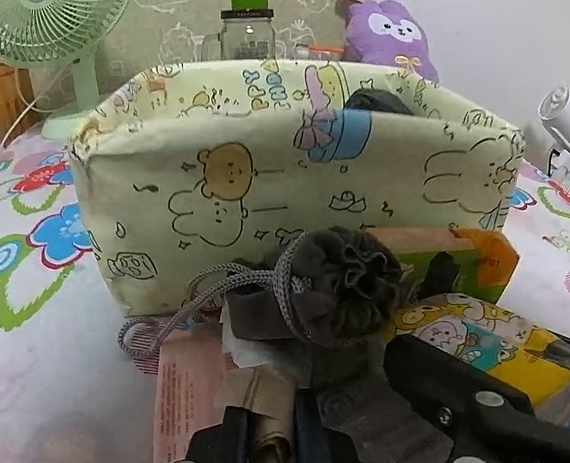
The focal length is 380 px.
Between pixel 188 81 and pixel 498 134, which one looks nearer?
pixel 498 134

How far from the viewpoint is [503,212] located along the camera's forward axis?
169 mm

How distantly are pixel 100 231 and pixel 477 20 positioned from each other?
2.590 feet

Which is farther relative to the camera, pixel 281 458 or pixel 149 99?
pixel 149 99

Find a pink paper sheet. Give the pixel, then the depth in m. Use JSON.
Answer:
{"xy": [189, 393], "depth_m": 0.135}

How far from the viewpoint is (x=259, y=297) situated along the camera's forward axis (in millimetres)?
123

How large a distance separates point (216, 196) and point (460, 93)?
2.412ft

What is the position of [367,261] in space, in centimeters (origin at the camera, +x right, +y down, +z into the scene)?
(2.4, 0.8, 11.0)

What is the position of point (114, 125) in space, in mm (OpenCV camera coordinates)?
(-80, -53, 166)

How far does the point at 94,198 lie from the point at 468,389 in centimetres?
14.2

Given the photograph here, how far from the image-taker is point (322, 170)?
147 millimetres

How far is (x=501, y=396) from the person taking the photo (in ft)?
0.240

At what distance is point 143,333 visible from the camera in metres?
0.173

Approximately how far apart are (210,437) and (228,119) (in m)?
0.100

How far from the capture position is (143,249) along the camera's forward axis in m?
0.148

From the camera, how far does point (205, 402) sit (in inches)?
5.19

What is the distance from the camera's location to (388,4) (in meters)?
0.569

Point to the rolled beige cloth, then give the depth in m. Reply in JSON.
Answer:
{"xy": [270, 440], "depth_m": 0.090}

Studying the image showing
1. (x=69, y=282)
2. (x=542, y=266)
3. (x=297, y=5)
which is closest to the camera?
(x=69, y=282)
